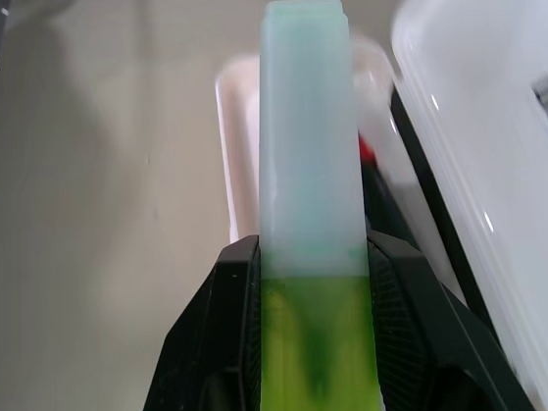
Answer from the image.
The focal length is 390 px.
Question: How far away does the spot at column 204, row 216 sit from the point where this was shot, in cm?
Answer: About 18.6 centimeters from the camera.

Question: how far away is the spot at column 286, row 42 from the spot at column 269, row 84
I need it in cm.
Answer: That's roughly 1.3 centimeters.

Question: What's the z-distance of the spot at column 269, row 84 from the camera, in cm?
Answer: 10.6 centimeters from the camera.

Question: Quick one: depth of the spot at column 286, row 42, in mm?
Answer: Its depth is about 107 millimeters.

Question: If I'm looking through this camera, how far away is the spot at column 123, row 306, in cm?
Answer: It's 16.9 centimeters away.

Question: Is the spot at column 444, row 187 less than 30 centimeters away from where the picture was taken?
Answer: yes

